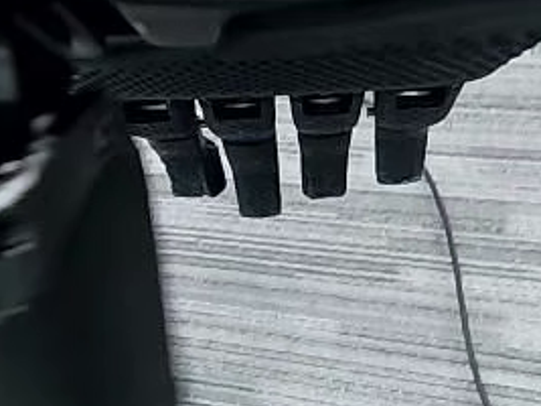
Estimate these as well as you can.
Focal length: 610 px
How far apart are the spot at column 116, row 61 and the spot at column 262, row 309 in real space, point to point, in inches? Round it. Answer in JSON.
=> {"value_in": 23}
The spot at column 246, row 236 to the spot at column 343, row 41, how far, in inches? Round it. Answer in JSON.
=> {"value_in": 23}
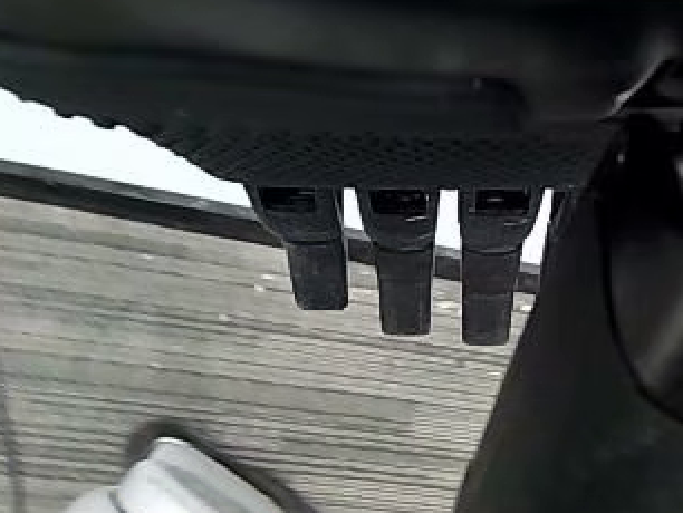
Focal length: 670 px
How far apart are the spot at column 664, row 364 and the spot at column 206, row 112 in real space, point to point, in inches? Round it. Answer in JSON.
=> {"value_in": 2}
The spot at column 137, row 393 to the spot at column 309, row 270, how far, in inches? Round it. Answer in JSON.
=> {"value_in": 17}
